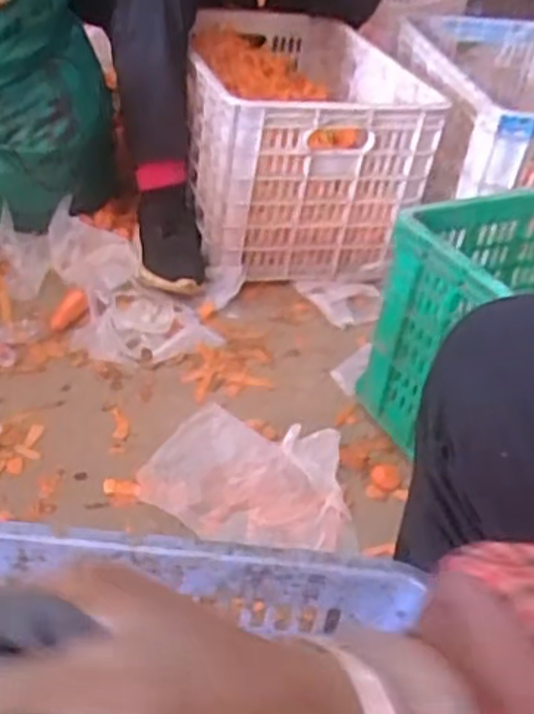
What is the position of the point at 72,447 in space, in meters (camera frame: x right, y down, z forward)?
(-0.222, 0.103, 0.933)

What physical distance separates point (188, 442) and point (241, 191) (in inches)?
18.22

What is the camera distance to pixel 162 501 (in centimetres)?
87.0

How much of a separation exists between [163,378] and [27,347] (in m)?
0.190

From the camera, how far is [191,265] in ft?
4.200

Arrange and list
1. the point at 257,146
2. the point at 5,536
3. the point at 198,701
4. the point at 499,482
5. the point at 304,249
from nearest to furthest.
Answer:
the point at 198,701 < the point at 499,482 < the point at 5,536 < the point at 257,146 < the point at 304,249

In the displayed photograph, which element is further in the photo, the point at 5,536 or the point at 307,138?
the point at 307,138

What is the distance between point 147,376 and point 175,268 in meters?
0.254

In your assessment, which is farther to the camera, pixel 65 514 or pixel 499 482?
pixel 65 514

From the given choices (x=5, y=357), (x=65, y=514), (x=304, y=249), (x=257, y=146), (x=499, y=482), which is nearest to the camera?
(x=499, y=482)

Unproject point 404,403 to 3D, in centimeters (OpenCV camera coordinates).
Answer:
(16.1, 5.7, 102.5)

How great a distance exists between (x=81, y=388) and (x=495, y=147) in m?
0.679

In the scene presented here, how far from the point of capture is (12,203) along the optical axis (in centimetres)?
128.2

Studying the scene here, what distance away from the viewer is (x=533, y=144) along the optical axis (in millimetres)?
1251

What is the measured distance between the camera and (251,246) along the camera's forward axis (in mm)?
1276

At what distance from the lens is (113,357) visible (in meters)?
1.108

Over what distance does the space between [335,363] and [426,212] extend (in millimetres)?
263

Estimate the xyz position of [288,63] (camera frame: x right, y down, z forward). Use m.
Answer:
(0.034, -0.538, 1.601)

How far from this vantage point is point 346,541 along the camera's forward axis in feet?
2.904

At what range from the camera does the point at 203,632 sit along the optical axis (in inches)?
8.32

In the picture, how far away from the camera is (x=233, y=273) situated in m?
1.284

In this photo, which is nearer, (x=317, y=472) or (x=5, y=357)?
(x=317, y=472)

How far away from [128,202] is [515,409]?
1064 millimetres
